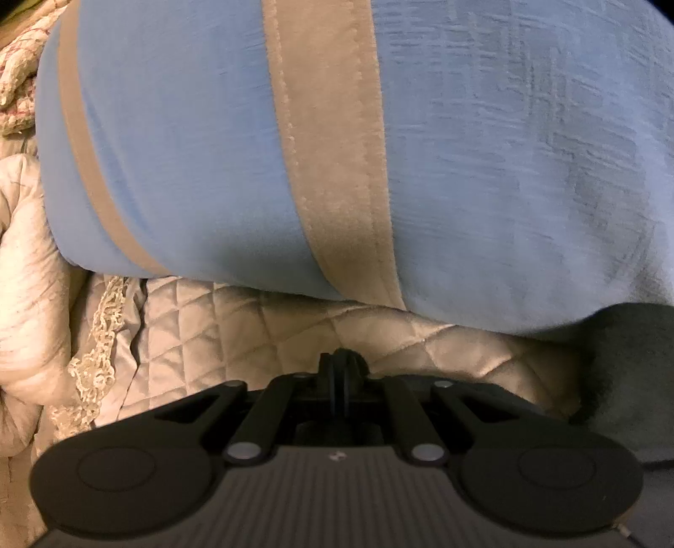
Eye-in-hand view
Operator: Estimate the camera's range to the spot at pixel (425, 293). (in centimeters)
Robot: 12.2 cm
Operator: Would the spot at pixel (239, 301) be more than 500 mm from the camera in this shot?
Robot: No
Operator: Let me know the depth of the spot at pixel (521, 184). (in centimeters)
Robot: 7.5 cm
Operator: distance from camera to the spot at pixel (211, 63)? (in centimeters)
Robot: 8.7 cm
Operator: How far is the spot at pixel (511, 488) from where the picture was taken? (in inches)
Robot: 1.6 in
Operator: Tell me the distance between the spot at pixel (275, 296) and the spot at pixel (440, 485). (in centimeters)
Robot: 18.7 cm
